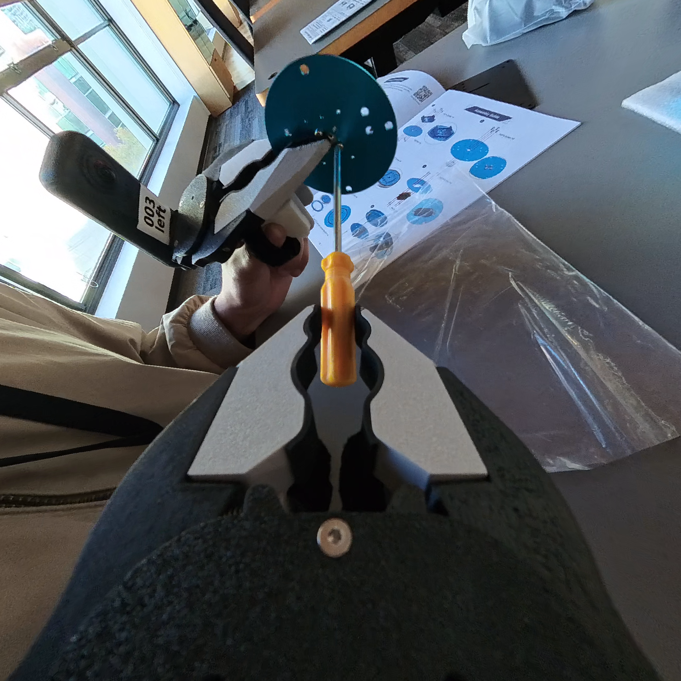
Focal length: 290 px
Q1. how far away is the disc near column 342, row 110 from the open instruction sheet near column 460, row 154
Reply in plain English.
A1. Straight-line distance, the open instruction sheet near column 460, row 154 to the disc near column 342, row 110: 251 millimetres.

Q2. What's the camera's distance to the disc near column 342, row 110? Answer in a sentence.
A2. The camera sees the disc near column 342, row 110 at a depth of 157 millimetres.

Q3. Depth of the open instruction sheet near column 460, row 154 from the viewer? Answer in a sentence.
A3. The distance from the camera to the open instruction sheet near column 460, row 154 is 340 millimetres.

